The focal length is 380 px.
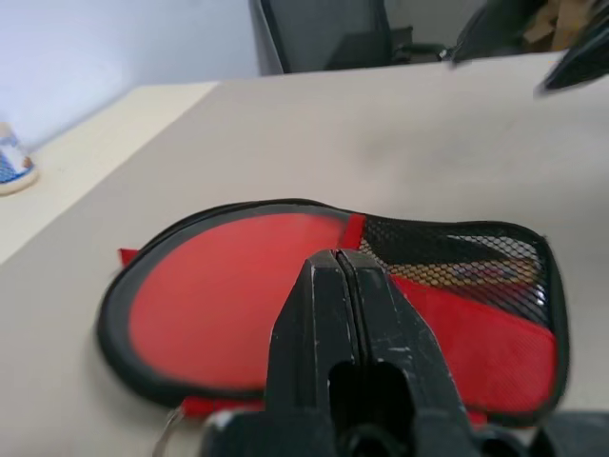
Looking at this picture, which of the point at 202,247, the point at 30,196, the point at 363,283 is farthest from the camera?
the point at 30,196

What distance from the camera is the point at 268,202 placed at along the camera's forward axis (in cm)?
31.0

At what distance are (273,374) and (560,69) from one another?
0.200 metres

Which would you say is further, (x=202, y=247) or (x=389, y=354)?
(x=202, y=247)

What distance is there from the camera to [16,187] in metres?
0.518

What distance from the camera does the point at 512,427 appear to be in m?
0.146

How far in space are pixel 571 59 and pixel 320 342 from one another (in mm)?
192

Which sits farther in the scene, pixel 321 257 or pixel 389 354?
pixel 321 257

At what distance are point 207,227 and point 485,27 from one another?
0.228 metres

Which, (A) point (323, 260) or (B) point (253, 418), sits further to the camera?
(A) point (323, 260)

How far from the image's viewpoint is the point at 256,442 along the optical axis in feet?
0.163

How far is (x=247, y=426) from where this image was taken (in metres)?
0.051

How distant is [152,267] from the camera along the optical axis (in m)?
0.270

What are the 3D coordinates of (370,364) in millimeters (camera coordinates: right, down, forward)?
(11, 21, 60)

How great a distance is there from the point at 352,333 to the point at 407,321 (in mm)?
11

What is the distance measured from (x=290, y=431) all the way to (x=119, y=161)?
1.802 feet

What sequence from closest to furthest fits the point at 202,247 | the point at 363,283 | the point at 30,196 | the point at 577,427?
the point at 577,427 → the point at 363,283 → the point at 202,247 → the point at 30,196

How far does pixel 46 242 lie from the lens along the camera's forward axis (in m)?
0.389

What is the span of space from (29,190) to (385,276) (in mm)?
593

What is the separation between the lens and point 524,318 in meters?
0.180

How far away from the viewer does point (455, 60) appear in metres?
0.225

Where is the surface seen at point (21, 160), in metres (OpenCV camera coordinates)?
(-0.401, -0.100, 0.532)

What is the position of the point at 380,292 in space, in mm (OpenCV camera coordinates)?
(14, 12, 71)
